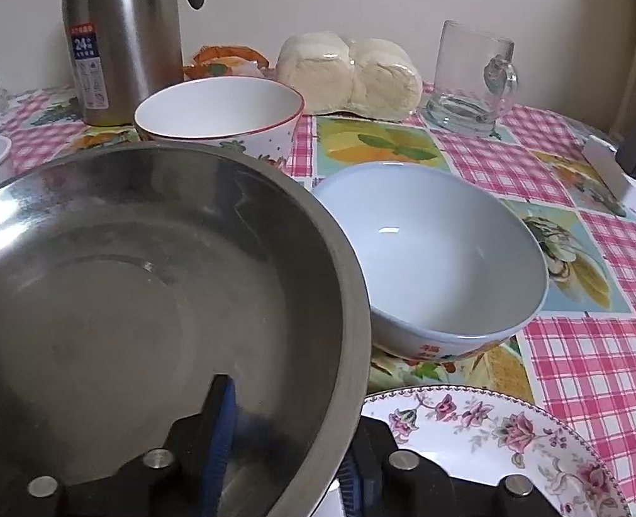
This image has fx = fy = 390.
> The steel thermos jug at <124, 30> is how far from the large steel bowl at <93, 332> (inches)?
12 inches
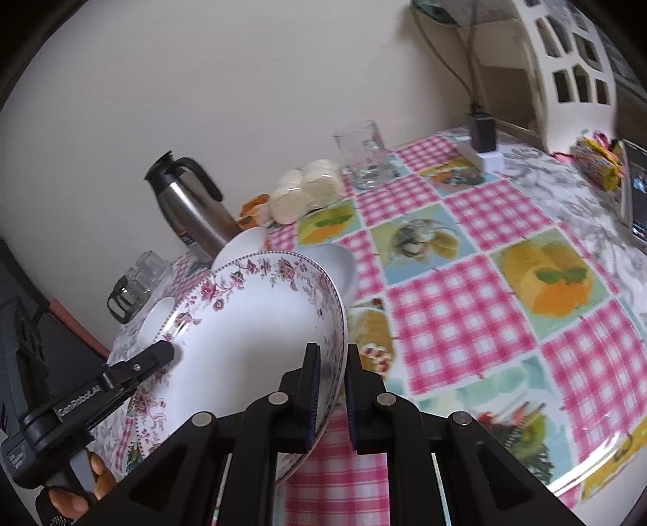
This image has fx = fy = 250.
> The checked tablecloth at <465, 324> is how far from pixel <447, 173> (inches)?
11 inches
